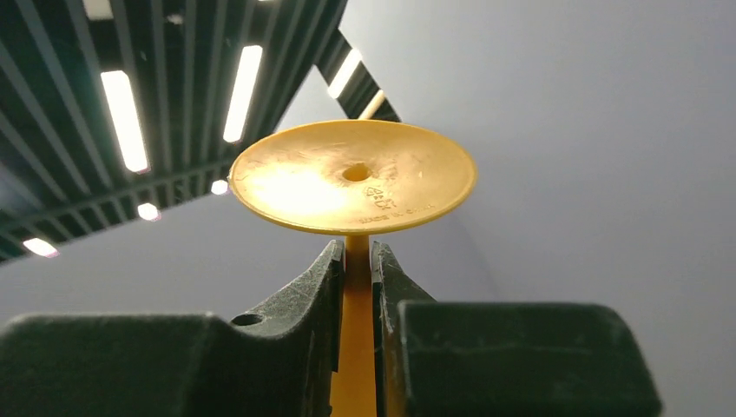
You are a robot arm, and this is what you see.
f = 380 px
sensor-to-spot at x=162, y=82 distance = 2155 mm
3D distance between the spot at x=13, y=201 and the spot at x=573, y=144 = 3372 mm
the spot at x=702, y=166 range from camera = 494 mm
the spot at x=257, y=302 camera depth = 737 mm
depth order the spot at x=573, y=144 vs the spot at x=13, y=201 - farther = The spot at x=13, y=201
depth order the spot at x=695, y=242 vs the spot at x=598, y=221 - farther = The spot at x=598, y=221
